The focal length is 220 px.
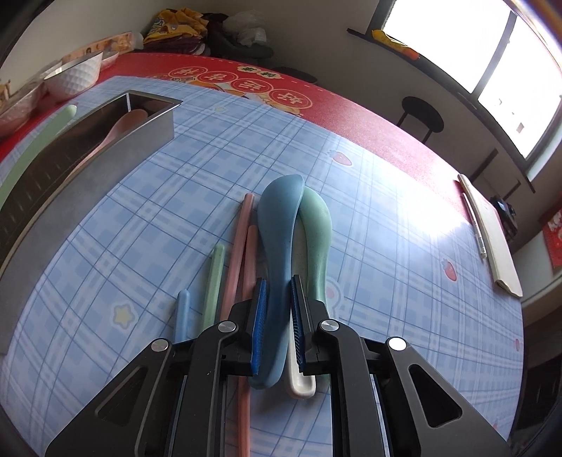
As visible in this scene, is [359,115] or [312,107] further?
[359,115]

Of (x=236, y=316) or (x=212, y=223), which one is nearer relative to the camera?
(x=236, y=316)

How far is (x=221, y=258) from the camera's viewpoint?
131 mm

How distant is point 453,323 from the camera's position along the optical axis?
14.8 cm

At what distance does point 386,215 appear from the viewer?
19.9 centimetres

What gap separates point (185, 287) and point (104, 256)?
65 millimetres

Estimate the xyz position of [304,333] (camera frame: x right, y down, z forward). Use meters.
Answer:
(0.010, 0.038, 0.076)

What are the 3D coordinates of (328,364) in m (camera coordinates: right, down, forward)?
(0.018, 0.045, 0.063)

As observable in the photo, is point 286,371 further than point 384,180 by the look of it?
No

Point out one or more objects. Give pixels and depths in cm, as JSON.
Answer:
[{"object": "pale green spoon", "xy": [318, 225], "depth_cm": 13.8}, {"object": "light green chopstick", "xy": [214, 278], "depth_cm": 12.3}, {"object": "blue plastic spoon", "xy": [279, 225], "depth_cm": 13.4}, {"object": "light blue chopstick", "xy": [183, 313], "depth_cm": 10.5}]

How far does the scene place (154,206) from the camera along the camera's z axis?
0.14 meters

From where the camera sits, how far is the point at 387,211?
8.00 inches

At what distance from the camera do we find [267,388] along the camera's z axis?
9.8cm

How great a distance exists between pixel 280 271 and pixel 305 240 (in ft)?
0.09

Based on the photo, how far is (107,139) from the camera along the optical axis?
0.493ft

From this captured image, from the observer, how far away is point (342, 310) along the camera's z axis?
5.30 inches

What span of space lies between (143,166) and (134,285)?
110 mm

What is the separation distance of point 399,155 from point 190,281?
34.3 centimetres
